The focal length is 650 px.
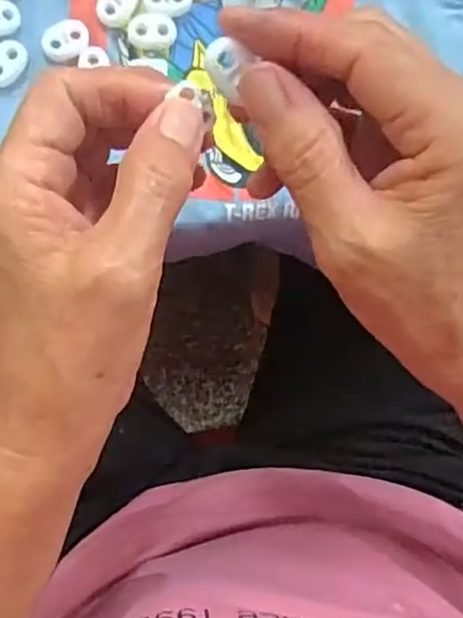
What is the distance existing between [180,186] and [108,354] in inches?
2.25

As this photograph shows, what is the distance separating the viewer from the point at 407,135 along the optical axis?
0.678 ft

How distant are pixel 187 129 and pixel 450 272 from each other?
0.10 meters

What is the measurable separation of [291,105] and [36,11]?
17.1 centimetres

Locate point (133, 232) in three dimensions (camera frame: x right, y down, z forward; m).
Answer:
(-0.030, -0.022, 0.198)

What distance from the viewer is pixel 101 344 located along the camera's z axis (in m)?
0.20

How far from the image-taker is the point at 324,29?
0.20 m

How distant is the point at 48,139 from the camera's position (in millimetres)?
209

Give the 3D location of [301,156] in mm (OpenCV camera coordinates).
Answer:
(21, -47, 210)

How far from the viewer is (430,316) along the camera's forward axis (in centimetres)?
22.0

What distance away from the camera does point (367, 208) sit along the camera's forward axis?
0.21 m

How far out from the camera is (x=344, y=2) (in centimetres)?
33.0

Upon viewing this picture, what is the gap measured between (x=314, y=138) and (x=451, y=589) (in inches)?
9.64

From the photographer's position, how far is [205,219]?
32.6cm

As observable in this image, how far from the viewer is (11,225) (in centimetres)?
19.9

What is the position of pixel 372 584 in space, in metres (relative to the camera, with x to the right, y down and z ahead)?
(0.067, 0.133, 0.308)
